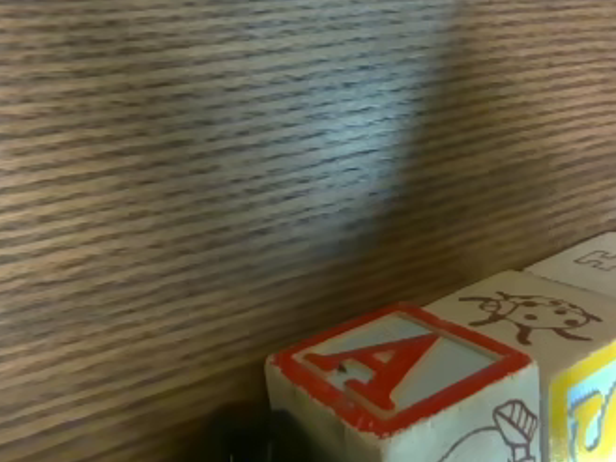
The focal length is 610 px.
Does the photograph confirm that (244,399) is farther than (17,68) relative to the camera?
Yes

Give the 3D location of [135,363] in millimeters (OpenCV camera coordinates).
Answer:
(-26, 20, 88)

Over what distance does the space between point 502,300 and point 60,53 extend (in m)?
0.085

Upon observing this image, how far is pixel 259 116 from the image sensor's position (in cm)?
9.1

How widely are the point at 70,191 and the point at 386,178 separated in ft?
0.175

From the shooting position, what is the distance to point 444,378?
0.283 ft

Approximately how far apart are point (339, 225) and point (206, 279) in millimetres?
25

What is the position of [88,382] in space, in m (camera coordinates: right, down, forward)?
(-0.031, 0.022, 0.084)

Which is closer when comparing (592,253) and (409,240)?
(409,240)

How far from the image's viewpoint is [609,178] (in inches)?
5.56

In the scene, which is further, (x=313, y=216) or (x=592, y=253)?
(x=592, y=253)

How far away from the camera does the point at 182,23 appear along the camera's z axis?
0.270 ft

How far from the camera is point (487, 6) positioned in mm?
112

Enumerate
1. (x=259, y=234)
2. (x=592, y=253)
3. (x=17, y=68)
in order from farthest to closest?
(x=592, y=253), (x=259, y=234), (x=17, y=68)

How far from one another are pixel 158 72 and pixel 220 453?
0.051m

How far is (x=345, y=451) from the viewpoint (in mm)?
81

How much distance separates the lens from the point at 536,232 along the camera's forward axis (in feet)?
0.430

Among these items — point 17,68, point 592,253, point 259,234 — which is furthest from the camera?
point 592,253

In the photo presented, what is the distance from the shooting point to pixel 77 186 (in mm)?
78

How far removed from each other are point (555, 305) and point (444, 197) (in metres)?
0.027

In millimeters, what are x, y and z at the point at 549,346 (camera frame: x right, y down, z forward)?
(37, 18, 98)

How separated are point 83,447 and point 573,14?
0.393 feet

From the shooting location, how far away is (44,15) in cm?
7.2
